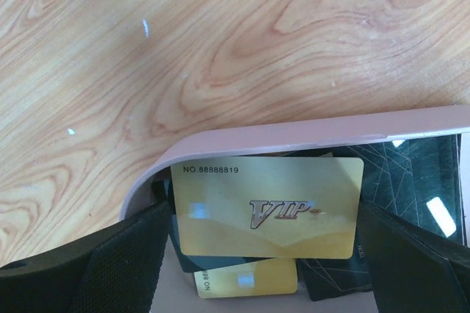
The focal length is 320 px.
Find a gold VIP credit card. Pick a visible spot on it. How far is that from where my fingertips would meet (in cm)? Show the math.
Where the fingertips would meet: pixel (263, 202), depth: about 14.9 cm
Gold VIP credit card: pixel (260, 277), depth: about 16.8 cm
Ahead = object depth - fingertip depth = 16.8 - 14.9 = 1.9 cm
Right of the fingertips: about -0.2 cm
Down from the fingertips: about 4.2 cm
Distance = sqrt(ahead^2 + right^2 + down^2) = sqrt(1.9^2 + (-0.2)^2 + 4.2^2) = 4.6 cm
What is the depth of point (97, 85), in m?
0.150
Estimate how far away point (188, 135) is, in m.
0.160
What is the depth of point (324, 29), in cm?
14.3
